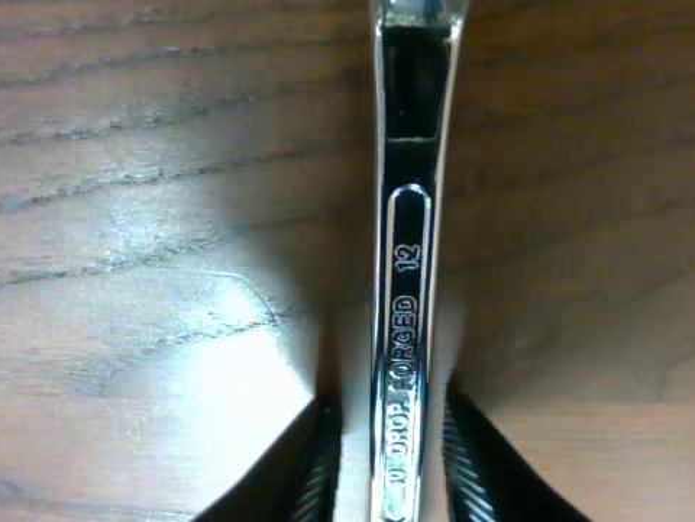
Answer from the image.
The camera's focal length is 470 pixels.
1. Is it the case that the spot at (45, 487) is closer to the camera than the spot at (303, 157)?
nope
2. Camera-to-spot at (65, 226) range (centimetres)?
about 8.0 cm
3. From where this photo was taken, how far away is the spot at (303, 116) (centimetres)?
about 7.0 cm
